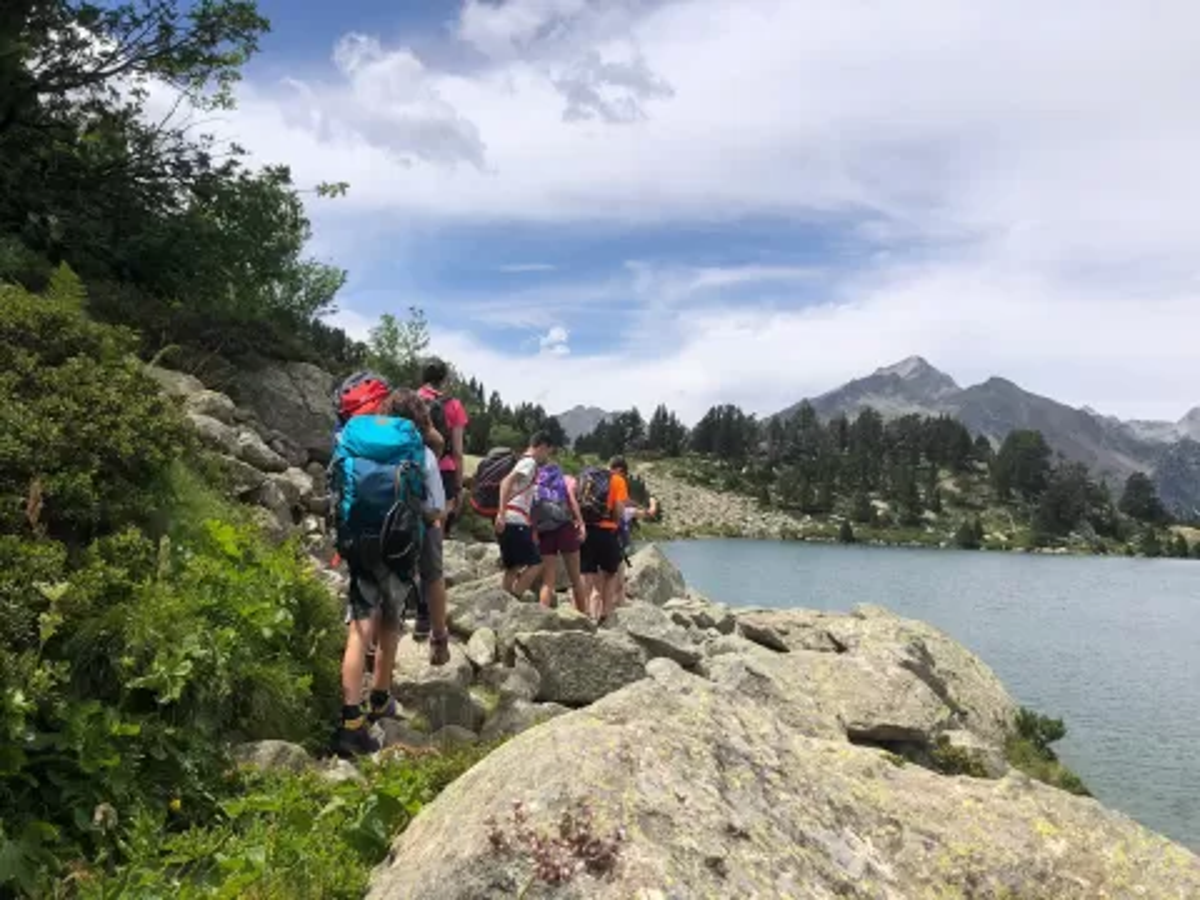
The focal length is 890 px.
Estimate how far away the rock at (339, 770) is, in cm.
673.4
